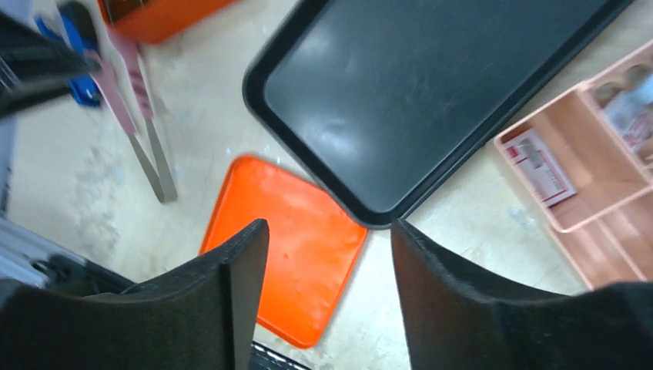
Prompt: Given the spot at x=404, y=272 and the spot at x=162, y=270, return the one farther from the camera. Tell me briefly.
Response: the spot at x=162, y=270

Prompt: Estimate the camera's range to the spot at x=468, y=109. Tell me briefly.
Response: I'd estimate 330 millimeters.

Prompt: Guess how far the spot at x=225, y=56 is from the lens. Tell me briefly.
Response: It's roughly 414 millimeters from the lens.

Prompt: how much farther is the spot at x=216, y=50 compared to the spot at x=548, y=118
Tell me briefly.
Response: About 117 millimeters.

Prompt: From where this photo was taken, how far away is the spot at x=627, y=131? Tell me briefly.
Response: 253 millimeters, roughly.

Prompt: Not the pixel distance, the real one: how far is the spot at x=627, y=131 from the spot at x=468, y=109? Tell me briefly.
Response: That's roughly 124 millimeters.

